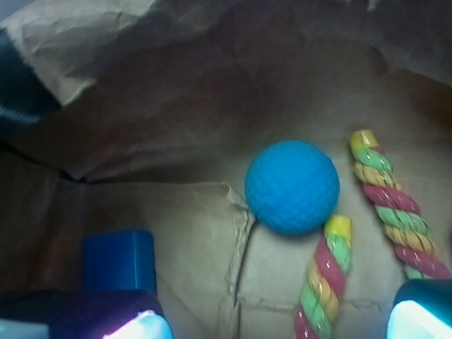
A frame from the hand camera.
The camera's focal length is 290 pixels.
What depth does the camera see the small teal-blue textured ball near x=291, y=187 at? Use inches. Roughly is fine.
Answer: Approximately 4 in.
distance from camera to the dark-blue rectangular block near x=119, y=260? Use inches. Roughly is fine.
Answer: Approximately 5 in.
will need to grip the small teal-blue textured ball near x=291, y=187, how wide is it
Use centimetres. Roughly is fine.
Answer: Approximately 4 cm.
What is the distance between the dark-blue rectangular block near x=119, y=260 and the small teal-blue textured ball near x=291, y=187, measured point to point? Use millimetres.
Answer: Approximately 86 mm.
